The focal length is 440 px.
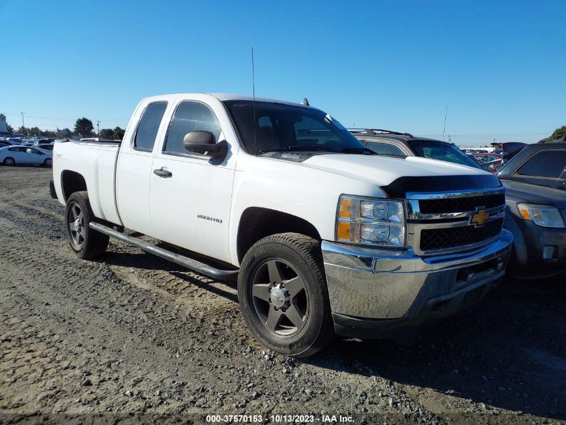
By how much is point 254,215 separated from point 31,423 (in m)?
1.94

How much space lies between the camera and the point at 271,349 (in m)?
3.30

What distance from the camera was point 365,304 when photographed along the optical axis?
2.81 metres

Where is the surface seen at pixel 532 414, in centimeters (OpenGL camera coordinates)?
(156, -126, -274)

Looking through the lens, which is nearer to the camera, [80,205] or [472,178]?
[472,178]

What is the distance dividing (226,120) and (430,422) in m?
2.80

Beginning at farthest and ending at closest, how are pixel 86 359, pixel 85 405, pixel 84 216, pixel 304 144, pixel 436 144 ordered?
pixel 436 144, pixel 84 216, pixel 304 144, pixel 86 359, pixel 85 405

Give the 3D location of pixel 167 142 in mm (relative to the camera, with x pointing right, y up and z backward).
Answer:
(-1146, 695, -4376)

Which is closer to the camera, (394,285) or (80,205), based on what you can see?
(394,285)

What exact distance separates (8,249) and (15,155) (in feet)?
87.9

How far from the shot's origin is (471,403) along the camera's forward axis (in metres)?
2.82

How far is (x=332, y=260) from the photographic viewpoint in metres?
2.83

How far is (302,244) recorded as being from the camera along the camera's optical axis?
304 cm

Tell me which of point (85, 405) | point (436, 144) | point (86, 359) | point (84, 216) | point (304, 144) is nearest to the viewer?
point (85, 405)

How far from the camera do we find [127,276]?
5146mm

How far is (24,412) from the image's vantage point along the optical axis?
253 centimetres

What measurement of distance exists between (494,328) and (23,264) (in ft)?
17.6

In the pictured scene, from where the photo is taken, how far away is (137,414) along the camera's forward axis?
2.55m

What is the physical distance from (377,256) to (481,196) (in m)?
1.05

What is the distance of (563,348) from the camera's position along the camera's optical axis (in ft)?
12.0

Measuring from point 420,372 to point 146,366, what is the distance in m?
1.97

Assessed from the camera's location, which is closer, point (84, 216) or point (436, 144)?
point (84, 216)

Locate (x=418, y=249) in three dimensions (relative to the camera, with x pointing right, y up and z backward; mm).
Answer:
(859, -233, -2777)
